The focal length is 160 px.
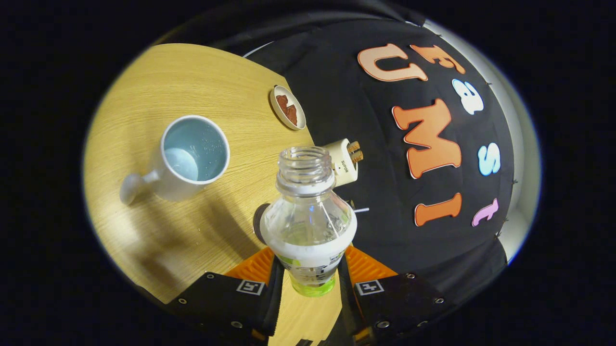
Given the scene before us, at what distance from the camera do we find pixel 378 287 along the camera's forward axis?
6.1 centimetres

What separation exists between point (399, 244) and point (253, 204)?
0.773 meters

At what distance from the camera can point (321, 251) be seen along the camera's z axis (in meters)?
0.079

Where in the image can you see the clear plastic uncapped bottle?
(308, 211)

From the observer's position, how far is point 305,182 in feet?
0.258

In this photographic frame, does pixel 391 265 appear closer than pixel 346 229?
No

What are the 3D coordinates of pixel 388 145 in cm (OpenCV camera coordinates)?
(30.0, -15.3, 56.7)

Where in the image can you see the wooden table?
[144, 86]

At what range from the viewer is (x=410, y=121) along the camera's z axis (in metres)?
0.505

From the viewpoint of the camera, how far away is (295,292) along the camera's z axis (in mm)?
287

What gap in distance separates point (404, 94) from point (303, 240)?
0.699 m

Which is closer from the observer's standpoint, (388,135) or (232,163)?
(232,163)

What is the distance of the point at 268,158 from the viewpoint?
1.280 feet

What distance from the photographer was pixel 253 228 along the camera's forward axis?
28.4 cm

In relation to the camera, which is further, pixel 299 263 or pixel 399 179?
pixel 399 179

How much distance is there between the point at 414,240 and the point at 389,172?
18.23 inches

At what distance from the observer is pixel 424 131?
496 millimetres

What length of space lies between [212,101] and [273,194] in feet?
0.966

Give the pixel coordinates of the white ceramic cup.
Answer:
(192,156)

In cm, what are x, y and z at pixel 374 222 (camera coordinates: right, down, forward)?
(29.5, 23.8, 68.7)
